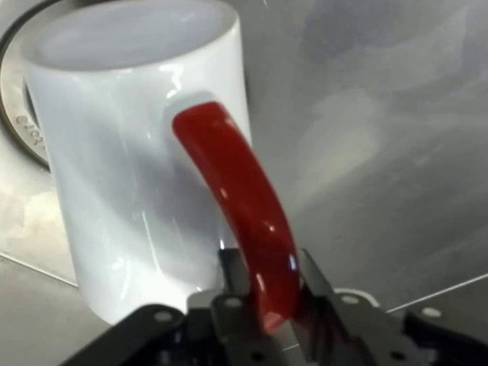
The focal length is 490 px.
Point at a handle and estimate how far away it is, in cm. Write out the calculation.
Pixel: (205, 129)
Opposite edges: (198, 105), (293, 313)
Apparent size = sqrt((293 - 198)**2 + (313 - 105)**2) = 229 px
Physical size ~ 6.8 cm
Depth = focal length * physical size / apparent size = 490 * 6.8 / 229 = 14.6 cm
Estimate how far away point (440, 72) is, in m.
0.213
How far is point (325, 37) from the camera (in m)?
0.199
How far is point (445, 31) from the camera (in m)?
0.197
